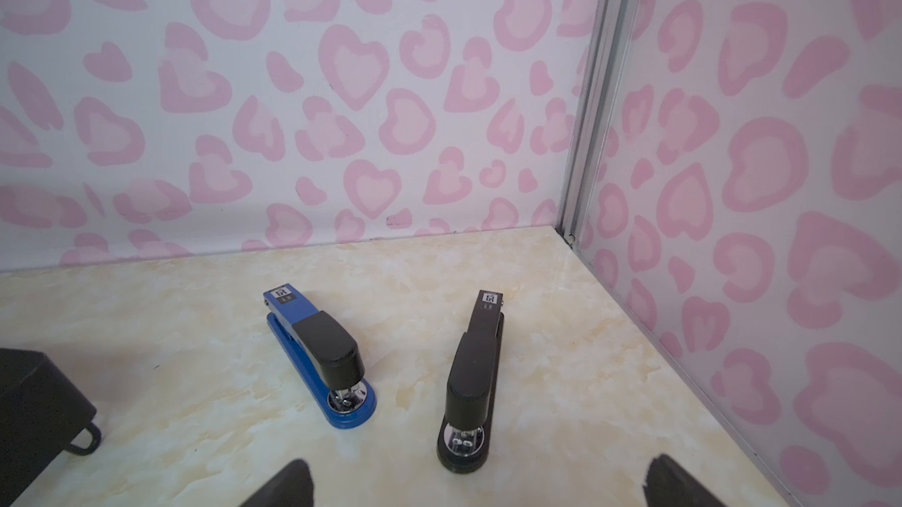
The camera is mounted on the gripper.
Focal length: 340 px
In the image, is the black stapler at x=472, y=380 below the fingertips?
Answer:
no
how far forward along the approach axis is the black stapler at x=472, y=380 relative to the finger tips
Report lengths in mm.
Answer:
roughly 103 mm
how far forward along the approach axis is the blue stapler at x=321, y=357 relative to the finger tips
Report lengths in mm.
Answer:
roughly 122 mm
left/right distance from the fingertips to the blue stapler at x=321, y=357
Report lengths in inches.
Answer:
4.0 in to the left
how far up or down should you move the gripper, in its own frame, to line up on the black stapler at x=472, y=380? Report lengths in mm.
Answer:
58 mm down
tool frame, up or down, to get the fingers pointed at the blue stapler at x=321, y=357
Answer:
down
